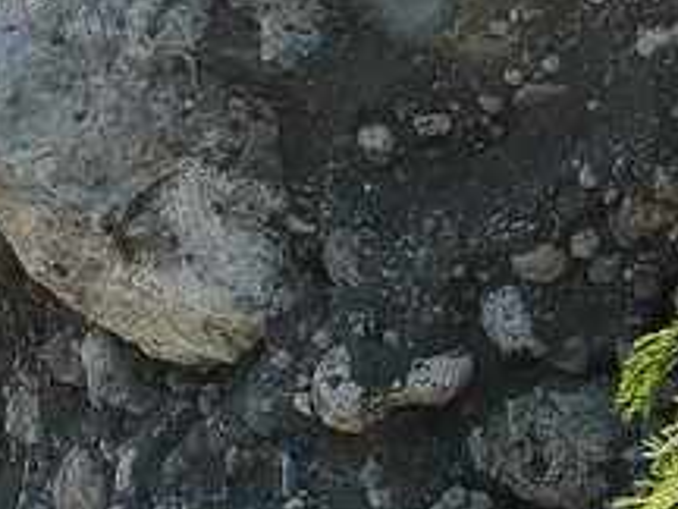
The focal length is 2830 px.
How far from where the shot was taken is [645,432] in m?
3.34

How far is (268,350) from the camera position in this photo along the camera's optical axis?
3745 mm

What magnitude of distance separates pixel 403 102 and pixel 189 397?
0.50 metres

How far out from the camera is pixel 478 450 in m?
3.51

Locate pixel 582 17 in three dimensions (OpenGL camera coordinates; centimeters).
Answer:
(31, 30, -362)

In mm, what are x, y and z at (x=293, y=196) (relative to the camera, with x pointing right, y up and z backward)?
(-60, 77, -3783)

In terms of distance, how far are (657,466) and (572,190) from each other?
609mm

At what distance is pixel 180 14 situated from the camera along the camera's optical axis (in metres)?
3.85

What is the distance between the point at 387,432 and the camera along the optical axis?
3601 millimetres

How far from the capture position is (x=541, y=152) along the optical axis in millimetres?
3604

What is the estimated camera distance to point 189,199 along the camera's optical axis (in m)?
3.80

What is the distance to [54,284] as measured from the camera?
393 centimetres

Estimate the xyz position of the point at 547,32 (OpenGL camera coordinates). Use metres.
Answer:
(0.27, 0.29, -3.65)

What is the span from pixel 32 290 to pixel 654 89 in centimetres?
109

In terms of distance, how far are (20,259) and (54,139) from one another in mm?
236

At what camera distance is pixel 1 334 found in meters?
4.21

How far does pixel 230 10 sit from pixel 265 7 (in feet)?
0.16
